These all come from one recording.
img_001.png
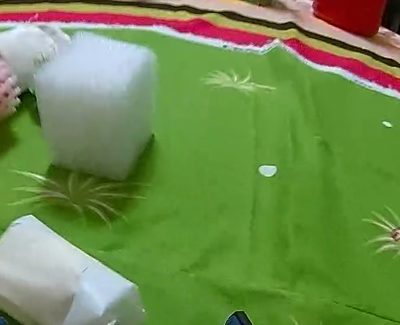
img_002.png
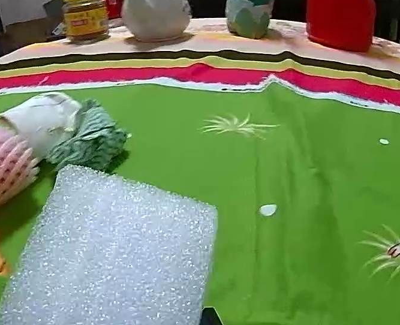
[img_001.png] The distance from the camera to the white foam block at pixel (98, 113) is 7 inches.
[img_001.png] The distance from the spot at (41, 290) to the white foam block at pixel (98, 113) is 4 inches.
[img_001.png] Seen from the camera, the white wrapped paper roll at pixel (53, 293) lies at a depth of 5 inches.
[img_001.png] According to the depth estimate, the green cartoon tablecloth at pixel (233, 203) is 8 inches from the camera.
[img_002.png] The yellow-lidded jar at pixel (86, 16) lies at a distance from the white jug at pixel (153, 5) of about 6 inches.
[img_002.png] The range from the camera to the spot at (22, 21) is 144 inches.
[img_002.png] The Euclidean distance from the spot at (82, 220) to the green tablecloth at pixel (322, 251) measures 7 inches.
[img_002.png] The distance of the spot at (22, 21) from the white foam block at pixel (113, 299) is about 173 inches.
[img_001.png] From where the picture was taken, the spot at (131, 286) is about 5 inches away.
